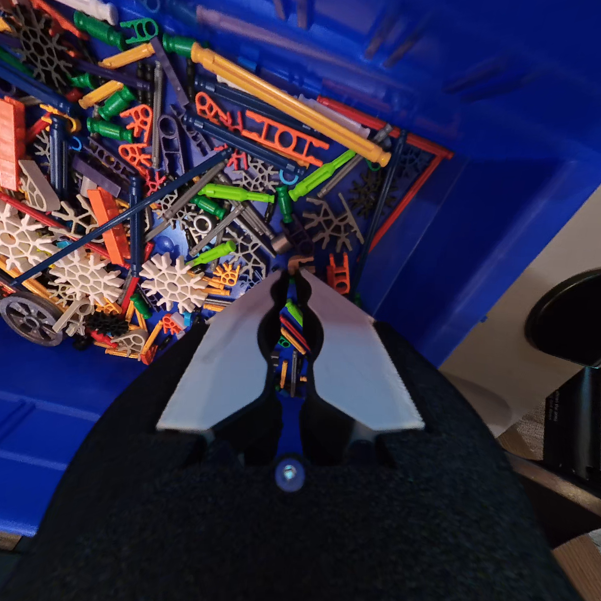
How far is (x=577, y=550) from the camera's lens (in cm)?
34.6

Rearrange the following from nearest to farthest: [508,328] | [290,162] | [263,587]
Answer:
[263,587]
[290,162]
[508,328]

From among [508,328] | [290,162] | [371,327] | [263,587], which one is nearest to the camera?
[263,587]

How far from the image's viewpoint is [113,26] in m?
0.104

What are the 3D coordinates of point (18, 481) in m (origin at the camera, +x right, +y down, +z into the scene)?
(-0.133, 0.085, 0.125)

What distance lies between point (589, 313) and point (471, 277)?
0.116 meters

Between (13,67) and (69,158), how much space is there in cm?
3.3

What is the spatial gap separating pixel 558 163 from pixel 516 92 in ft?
0.131

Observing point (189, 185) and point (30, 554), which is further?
point (189, 185)

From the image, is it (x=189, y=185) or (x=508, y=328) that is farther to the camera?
(x=508, y=328)

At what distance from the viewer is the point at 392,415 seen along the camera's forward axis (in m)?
0.066

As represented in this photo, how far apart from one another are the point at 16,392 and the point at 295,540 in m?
0.193

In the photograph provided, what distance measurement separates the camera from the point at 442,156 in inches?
4.73

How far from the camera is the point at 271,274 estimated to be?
12.4 centimetres

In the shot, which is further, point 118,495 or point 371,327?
point 371,327

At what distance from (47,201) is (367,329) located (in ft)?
0.501

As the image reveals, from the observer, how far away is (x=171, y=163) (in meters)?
0.129

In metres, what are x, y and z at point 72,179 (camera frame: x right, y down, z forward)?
(-0.112, -0.059, 0.132)

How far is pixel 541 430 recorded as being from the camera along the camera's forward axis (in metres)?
1.225

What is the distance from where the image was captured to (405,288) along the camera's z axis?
0.146 m

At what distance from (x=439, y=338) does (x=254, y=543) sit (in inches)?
4.10

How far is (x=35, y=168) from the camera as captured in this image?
12.4 cm

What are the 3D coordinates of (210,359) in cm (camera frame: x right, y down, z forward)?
(-2.7, 1.8, 8.1)
